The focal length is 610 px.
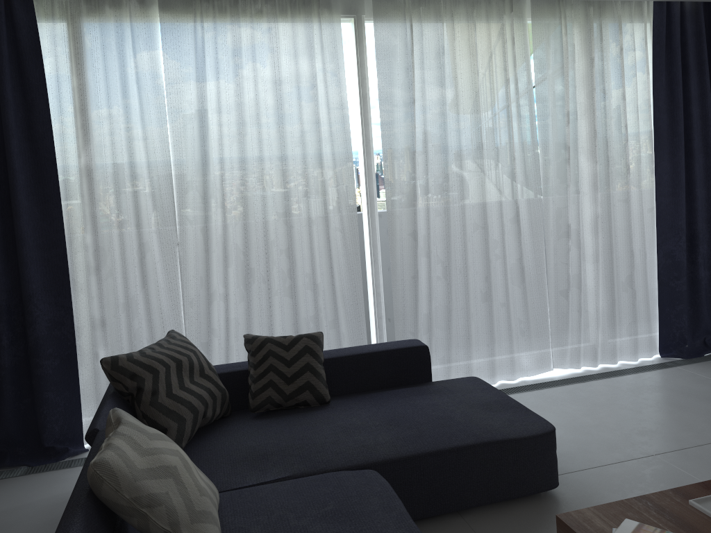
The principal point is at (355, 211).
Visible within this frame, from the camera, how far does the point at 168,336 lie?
117 inches

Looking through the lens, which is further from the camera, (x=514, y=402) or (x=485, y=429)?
(x=514, y=402)

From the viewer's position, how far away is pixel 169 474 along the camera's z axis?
5.83 ft

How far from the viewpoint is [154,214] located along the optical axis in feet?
11.8

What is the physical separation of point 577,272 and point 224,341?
2425 millimetres

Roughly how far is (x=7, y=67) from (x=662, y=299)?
4487 mm

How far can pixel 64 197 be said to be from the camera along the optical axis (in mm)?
3475

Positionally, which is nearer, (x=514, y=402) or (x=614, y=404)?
(x=514, y=402)

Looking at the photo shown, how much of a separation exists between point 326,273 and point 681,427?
2.14 m

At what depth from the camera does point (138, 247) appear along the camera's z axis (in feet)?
11.7

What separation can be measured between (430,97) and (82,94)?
6.91ft

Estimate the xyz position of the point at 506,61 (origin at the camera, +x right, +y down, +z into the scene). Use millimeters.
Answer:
(998, -994, 4051)

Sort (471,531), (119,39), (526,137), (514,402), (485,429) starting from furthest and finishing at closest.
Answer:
(526,137), (119,39), (514,402), (485,429), (471,531)

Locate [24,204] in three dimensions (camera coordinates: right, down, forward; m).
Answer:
(-1.81, -0.04, 3.35)

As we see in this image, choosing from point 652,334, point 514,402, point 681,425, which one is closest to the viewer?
point 514,402

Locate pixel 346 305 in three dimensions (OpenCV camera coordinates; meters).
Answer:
(-0.06, 0.60, 3.92)

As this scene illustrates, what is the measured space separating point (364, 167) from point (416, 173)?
35 centimetres

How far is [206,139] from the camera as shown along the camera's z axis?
11.9 ft

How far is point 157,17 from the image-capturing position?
3.61m

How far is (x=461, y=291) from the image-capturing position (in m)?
4.05

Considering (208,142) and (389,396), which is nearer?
(389,396)

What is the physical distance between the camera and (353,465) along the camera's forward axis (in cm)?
239

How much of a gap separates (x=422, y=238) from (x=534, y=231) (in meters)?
0.81
